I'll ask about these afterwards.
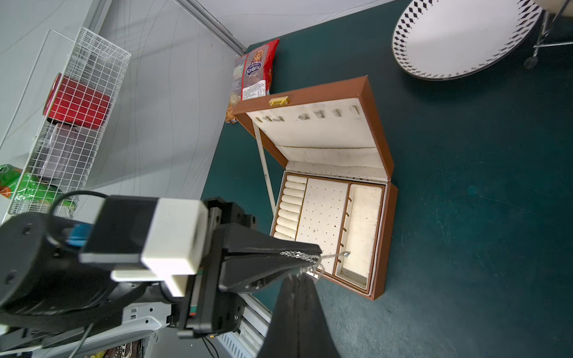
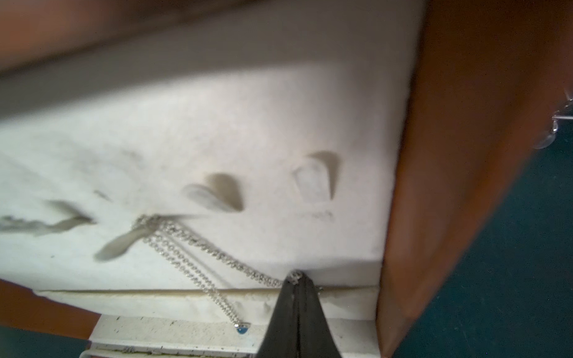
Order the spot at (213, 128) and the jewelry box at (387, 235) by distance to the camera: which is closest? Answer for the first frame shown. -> jewelry box at (387, 235)
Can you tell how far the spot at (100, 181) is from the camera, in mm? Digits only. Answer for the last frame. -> 65
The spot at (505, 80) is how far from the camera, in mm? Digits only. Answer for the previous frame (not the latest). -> 315
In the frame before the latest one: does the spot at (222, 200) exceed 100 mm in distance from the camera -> yep
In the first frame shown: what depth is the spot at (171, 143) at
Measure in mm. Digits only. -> 724
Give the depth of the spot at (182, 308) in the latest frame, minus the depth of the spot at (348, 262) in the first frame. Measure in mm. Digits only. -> -218
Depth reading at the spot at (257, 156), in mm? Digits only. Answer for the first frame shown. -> 635
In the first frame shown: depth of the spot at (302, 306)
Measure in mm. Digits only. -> 75
